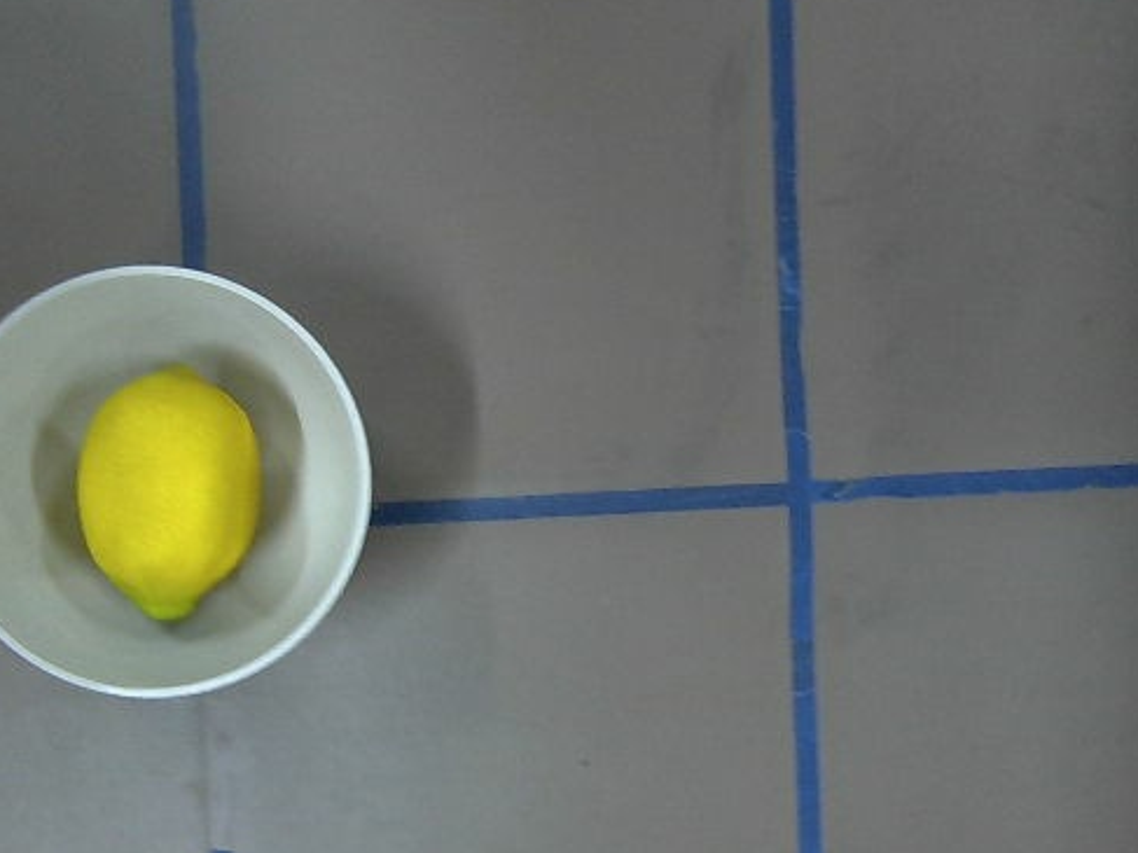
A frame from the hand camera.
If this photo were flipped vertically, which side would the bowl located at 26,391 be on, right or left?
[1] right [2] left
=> [2] left
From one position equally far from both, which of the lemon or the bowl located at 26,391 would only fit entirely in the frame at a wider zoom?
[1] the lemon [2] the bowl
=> [2] the bowl
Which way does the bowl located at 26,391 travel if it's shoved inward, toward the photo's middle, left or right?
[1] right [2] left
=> [1] right
